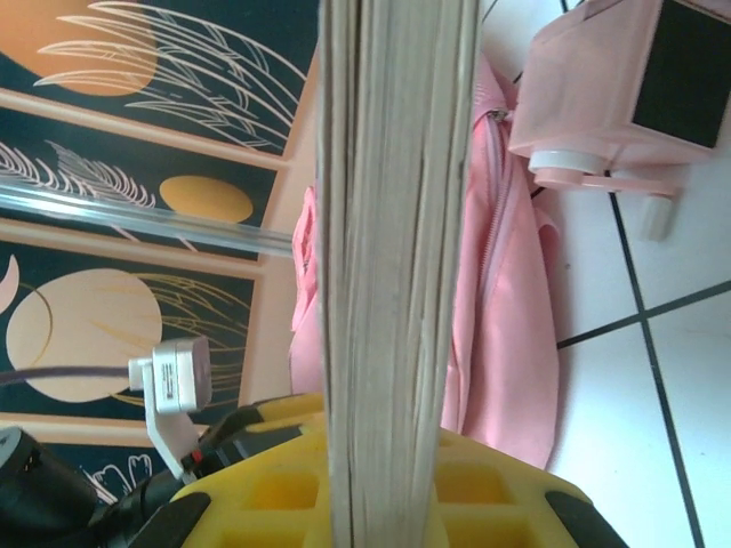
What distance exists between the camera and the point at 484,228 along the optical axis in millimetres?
256

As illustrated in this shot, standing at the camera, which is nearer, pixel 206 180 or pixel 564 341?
pixel 564 341

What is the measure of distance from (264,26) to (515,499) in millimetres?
618

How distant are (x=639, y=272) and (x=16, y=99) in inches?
33.22

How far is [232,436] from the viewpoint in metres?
0.252

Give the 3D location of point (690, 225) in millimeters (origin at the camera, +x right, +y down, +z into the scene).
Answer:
(137, -22, 188)

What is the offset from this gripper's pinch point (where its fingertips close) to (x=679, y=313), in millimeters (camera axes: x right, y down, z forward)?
(129, -20, 94)

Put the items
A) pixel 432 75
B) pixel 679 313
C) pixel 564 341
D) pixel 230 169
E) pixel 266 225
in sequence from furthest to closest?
1. pixel 266 225
2. pixel 230 169
3. pixel 564 341
4. pixel 679 313
5. pixel 432 75

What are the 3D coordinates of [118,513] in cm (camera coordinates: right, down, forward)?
(-14.7, 14.0, 26.6)

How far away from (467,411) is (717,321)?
0.122m

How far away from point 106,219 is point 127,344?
0.258 metres

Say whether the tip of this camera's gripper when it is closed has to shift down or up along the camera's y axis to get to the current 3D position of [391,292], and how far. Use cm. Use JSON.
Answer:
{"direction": "up", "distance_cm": 3.3}

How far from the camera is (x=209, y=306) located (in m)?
0.923

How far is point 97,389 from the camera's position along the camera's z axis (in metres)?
0.799

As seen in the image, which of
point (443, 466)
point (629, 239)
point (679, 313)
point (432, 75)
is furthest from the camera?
point (629, 239)

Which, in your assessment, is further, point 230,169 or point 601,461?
point 230,169

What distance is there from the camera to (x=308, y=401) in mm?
322

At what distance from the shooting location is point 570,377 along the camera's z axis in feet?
0.780

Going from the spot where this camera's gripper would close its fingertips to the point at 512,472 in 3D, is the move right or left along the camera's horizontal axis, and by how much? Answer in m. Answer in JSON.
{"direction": "right", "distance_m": 0.020}

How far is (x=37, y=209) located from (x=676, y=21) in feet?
3.360

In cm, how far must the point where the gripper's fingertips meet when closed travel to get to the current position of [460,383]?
15.8

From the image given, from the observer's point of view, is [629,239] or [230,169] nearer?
[629,239]

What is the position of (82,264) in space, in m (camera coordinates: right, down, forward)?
(-0.546, -0.028, 0.866)

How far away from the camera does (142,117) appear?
699 millimetres

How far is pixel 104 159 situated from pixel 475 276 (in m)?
0.776

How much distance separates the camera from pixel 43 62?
0.610 meters

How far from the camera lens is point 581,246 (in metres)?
0.244
